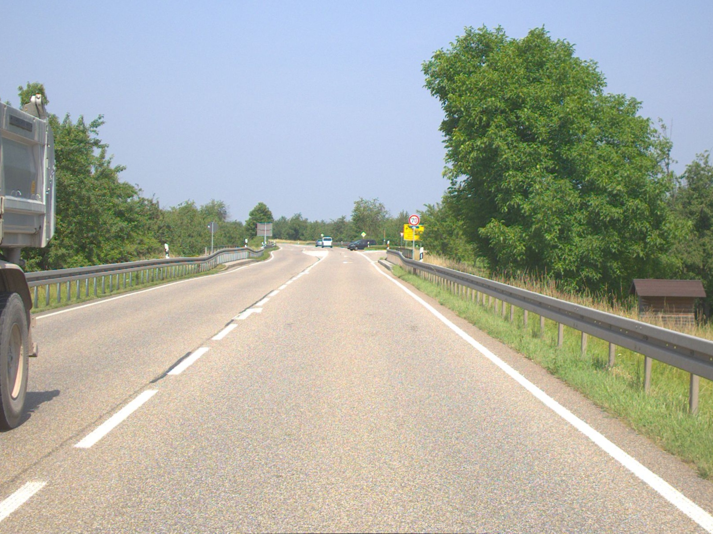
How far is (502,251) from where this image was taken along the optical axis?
6005cm

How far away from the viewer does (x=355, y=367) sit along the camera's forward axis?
17.9 m

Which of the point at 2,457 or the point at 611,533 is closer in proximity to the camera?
the point at 611,533

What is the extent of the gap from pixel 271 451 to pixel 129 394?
159 inches

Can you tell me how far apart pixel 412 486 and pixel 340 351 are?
1080 centimetres

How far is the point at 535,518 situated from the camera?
8.36 metres

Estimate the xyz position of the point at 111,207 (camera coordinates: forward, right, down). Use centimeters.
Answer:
(5144, -827, -199)

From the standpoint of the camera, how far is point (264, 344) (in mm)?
21444

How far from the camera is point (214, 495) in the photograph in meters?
9.07

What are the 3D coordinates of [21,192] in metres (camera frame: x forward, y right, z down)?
(11.83, -2.60, -0.57)

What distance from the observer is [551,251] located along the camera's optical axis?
54581 millimetres

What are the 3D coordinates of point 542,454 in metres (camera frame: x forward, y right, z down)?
(10.88, 1.33, 1.33)

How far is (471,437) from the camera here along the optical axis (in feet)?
38.7

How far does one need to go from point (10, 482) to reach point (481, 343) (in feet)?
43.2

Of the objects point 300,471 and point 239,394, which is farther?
point 239,394

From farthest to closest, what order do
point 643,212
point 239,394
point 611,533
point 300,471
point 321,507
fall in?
point 643,212
point 239,394
point 300,471
point 321,507
point 611,533

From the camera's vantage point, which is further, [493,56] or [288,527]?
[493,56]

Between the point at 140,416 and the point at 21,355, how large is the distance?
4.37ft

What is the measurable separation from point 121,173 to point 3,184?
144 feet

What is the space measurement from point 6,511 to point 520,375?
9514 millimetres

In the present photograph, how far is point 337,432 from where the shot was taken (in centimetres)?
1198

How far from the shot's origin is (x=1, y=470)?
32.3ft

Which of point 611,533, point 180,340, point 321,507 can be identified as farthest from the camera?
point 180,340
